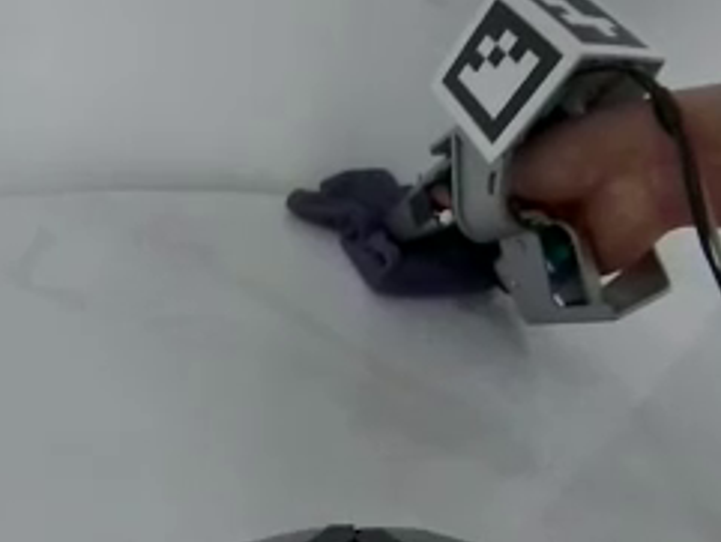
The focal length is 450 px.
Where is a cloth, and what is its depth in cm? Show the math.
Position in the image: (354, 202)
Opposite edges: (319, 188), (471, 294)
Size in the image = √((471 − 319)² + (294 − 188)²) = 185 px
Actual size ≈ 14.0 cm
Distance from the camera = focal length × actual size / size in the image = 450 × 14.0 / 185 = 34.1 cm
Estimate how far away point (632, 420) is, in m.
0.247
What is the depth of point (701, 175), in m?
0.161
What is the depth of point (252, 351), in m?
0.224
